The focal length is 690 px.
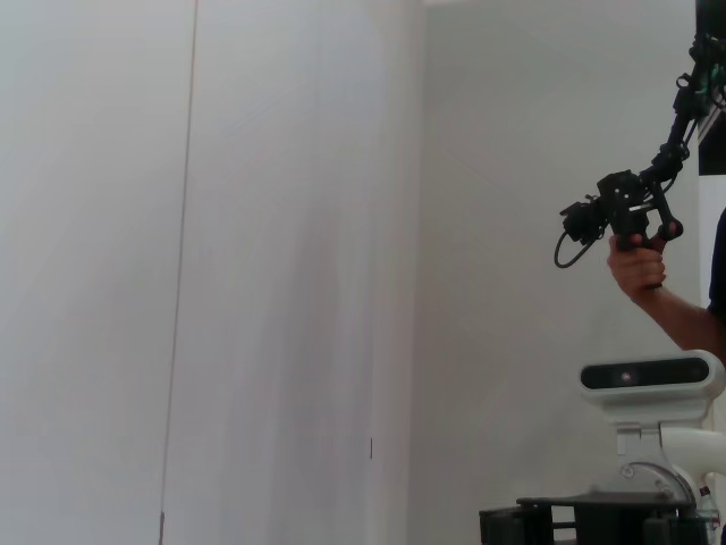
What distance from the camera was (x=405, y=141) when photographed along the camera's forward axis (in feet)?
5.319

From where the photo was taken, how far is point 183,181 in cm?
70.4

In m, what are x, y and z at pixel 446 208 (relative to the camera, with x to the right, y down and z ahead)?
(0.231, -0.173, 1.759)

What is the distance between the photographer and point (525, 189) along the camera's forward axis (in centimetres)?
170.4

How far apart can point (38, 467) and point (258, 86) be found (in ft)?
1.715

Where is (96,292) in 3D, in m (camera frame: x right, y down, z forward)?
(-0.216, 0.014, 0.582)

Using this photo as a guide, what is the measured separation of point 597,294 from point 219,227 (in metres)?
1.118

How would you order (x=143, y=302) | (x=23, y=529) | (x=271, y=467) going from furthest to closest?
(x=271, y=467)
(x=143, y=302)
(x=23, y=529)

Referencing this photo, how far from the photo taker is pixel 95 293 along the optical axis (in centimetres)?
58.1

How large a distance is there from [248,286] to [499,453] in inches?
40.05

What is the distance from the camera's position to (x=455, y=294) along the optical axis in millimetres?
1729

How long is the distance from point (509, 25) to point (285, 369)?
1.206 m

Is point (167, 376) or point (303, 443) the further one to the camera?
point (303, 443)

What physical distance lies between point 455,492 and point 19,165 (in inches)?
55.40

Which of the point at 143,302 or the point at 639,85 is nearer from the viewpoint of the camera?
the point at 143,302

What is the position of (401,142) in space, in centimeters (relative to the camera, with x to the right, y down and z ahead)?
(10.3, -30.4, 157.3)

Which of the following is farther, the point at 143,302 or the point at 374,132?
the point at 374,132

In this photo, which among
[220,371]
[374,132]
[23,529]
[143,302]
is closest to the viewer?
[23,529]

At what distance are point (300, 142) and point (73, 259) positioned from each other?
0.501m

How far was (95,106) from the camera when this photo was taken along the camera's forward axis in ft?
1.892

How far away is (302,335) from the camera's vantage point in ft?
3.363

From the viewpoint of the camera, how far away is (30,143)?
0.508 metres

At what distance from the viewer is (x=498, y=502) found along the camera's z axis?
1.641m
